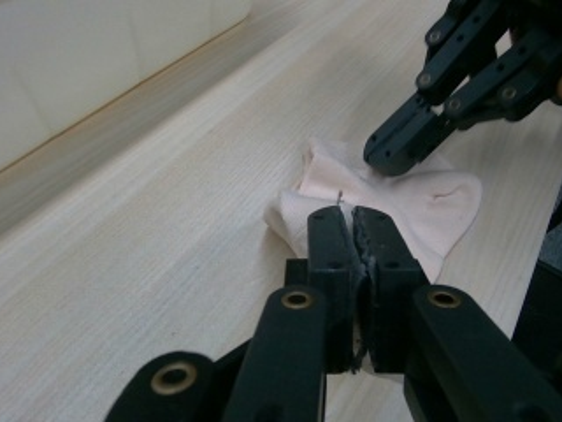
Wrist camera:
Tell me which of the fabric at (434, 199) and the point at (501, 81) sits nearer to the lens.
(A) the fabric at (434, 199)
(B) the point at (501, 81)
B
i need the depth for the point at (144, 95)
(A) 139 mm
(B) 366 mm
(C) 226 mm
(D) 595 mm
C
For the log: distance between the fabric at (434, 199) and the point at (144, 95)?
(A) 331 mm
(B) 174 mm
B
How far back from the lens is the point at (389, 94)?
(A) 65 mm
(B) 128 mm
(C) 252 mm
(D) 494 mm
C
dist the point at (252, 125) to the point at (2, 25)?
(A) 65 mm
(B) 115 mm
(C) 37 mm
B
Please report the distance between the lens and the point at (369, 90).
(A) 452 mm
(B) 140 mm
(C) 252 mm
C
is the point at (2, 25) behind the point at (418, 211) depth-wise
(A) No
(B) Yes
A
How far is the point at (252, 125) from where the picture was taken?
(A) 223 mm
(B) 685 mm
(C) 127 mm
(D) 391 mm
A
